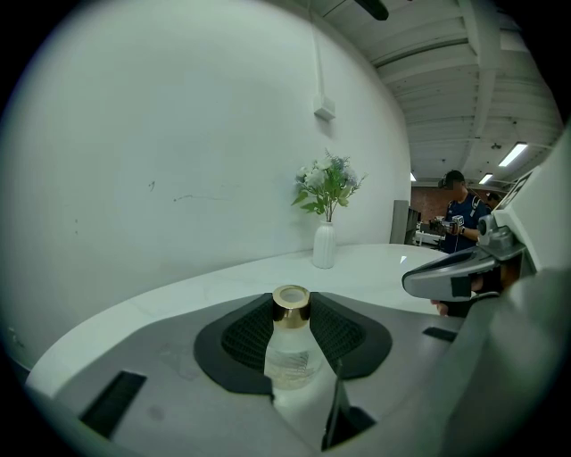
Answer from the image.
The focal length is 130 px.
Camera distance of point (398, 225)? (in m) The depth is 0.991 meters.
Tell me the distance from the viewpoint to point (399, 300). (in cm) Roughly 19.7 centimeters from the viewpoint.
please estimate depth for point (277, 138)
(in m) 0.364 meters or so.
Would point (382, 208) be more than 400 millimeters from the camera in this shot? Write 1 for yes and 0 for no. 1
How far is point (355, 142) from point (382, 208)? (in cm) That's roughly 51.8 centimeters.
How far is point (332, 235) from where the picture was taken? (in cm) Point (332, 235) sits about 34.1 centimeters away.
